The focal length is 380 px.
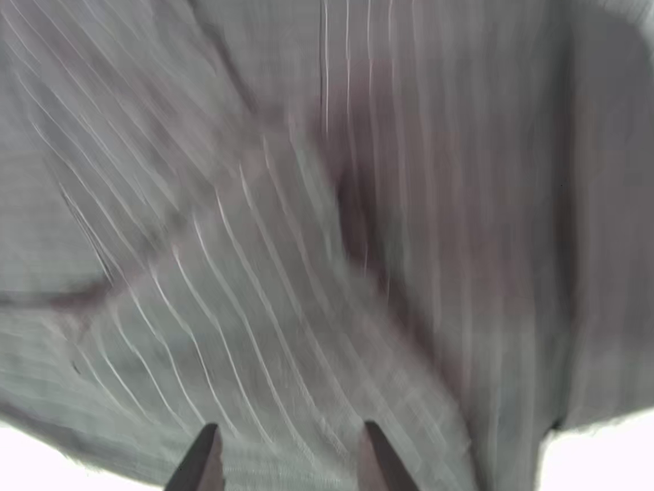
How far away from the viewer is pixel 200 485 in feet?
0.238

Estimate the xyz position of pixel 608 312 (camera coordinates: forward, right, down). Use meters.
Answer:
(0.169, 0.113, 0.025)

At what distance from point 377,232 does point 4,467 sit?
28.9 centimetres

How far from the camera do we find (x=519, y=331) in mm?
176

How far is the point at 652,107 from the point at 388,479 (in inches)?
6.98

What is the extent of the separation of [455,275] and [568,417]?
0.223ft

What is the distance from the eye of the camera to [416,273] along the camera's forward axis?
7.33 inches

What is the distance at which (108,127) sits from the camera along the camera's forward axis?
22.8cm

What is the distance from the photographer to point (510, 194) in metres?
0.178

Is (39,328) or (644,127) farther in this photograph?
(39,328)

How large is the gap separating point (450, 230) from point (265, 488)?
15.3 cm

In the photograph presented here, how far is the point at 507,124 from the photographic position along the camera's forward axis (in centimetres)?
17.9

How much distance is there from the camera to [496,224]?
7.04 inches

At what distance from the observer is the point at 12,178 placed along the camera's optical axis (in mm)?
249

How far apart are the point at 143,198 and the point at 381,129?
14.2cm

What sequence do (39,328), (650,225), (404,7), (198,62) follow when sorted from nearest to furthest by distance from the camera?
1. (650,225)
2. (404,7)
3. (198,62)
4. (39,328)

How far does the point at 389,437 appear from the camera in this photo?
0.180 m

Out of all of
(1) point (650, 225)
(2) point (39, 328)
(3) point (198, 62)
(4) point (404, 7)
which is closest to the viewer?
(1) point (650, 225)

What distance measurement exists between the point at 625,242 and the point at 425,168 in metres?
0.083

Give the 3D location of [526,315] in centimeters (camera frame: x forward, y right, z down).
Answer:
(17.5, 8.5, 2.8)

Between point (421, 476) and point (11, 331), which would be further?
point (11, 331)

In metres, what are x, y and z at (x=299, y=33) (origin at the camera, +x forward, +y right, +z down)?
(0.203, -0.016, -0.108)

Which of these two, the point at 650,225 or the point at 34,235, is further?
the point at 34,235
